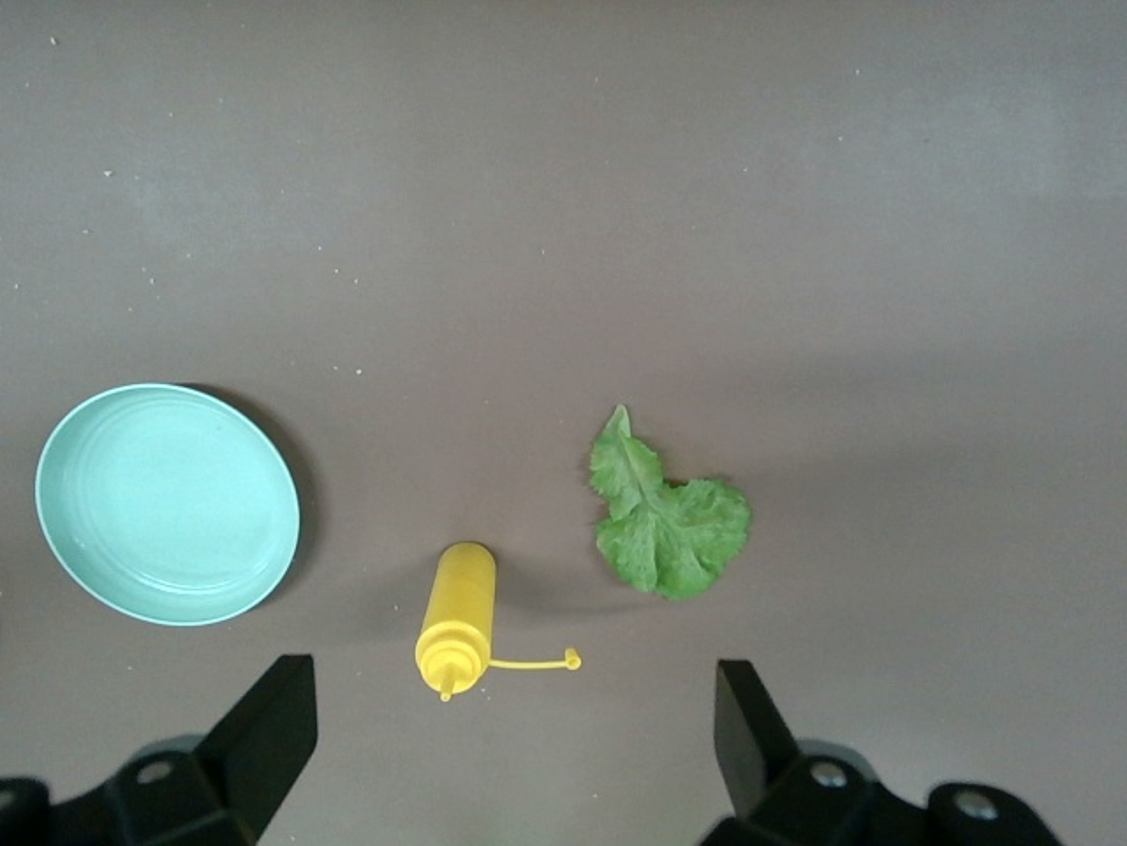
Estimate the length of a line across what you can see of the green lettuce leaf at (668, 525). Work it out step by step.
Physical size ≈ 14.1 cm
Edges: (590, 469), (724, 566)
Apparent size = √((724 - 590)² + (566 - 469)²) = 165 px
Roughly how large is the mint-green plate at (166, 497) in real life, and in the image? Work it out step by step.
Physical size ≈ 19.9 cm
Edges: (46, 443), (287, 564)
Apparent size = √((287 - 46)² + (564 - 443)²) = 270 px
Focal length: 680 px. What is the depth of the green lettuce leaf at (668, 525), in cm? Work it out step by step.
Depth = focal length · physical size / apparent size = 680 · 14.1 / 165 = 58.1 cm
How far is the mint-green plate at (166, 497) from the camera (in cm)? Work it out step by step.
Depth = focal length · physical size / apparent size = 680 · 19.9 / 270 = 50.1 cm
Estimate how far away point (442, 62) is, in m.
0.476
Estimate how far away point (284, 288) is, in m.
0.510
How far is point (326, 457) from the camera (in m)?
0.543
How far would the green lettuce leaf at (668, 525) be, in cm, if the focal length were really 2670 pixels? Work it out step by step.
Depth = focal length · physical size / apparent size = 2670 · 14.1 / 165 = 228.2 cm
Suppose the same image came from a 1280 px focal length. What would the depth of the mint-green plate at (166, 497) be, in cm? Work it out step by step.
Depth = focal length · physical size / apparent size = 1280 · 19.9 / 270 = 94.3 cm
